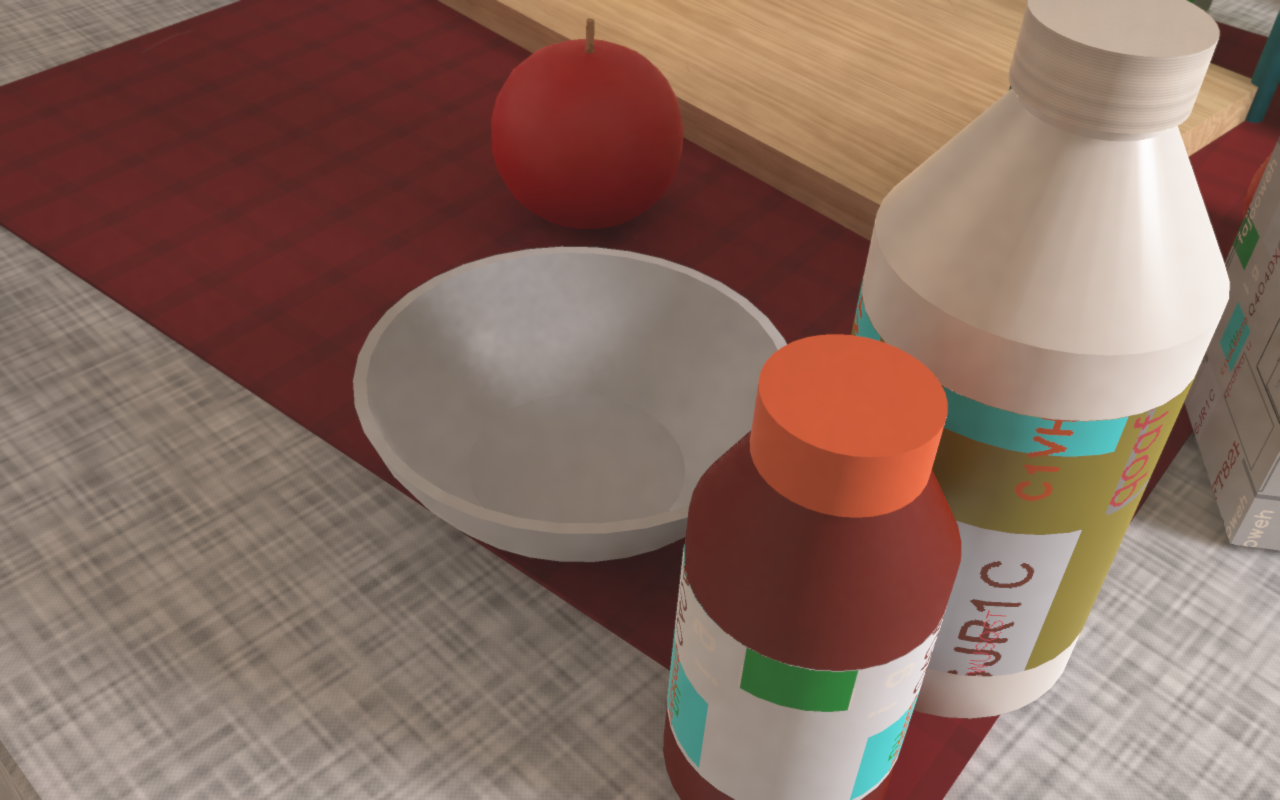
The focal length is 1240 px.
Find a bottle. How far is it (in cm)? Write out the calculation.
Location: (1052, 324)
Edges: (864, 274), (1179, 411)
Size in the image = sqrt((1179 - 864)**2 + (411 - 274)**2) = 344 px
Actual size ~ 6.1 cm
Depth = focal length * actual size / size in the image = 1240 * 6.1 / 344 = 22.0 cm
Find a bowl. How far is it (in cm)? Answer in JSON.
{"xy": [562, 396], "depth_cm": 33.9}
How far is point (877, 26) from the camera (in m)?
0.509
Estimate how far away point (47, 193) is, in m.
0.409
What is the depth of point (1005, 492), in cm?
22.7
